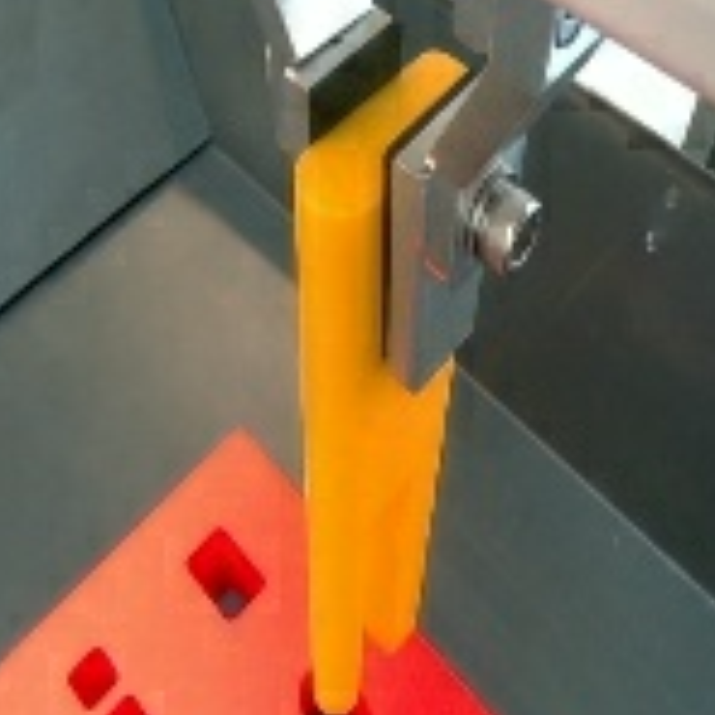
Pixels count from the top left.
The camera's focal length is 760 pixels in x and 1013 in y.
Prompt: Which is nearer in depth, pixel (495, 306) or pixel (185, 567)?
Response: Pixel (185, 567).

Prompt: Report the depth value at pixel (7, 26).
Response: 18.7in.

Prompt: How far away does pixel (50, 123) sit from the point where this was shot?
Response: 19.8in.

Prompt: Measure the straight-line distance from pixel (108, 403) to pixel (417, 669).
Response: 9.5in.

Prompt: How far away from the viewer does pixel (417, 669) sit?
Response: 13.4in.

